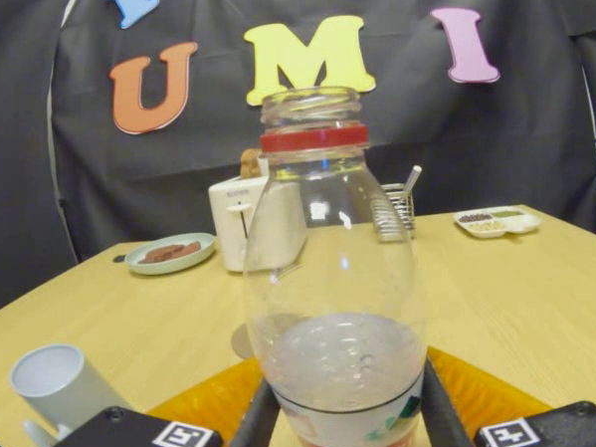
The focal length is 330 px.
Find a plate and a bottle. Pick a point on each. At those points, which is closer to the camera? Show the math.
Plate: at (184, 262), depth ≈ 55.9 cm
Bottle: at (330, 262), depth ≈ 9.1 cm
Compare the depths: 9.1 < 55.9
Closer: bottle
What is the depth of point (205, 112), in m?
0.790
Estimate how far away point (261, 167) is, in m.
0.546
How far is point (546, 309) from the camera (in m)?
0.310
